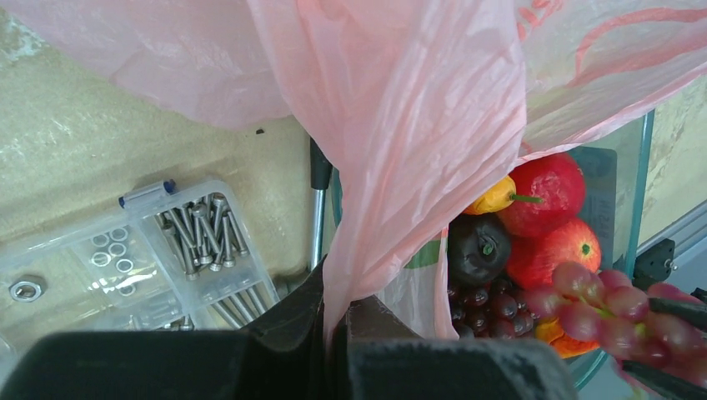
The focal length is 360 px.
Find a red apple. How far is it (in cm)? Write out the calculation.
Position in the image: (549, 178)
Edges: (499, 216), (582, 175)
Apparent span = √((582 - 499)² + (216 - 175)²) = 93 px
Actual span ≈ 6.8 cm
Depth = focal length · actual span / apparent span = 360 · 6.8 / 93 = 26.3 cm
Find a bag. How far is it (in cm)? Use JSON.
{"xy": [413, 77], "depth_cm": 13.3}
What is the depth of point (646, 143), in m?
0.268
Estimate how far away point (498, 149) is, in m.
0.140
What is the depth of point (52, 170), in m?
0.190
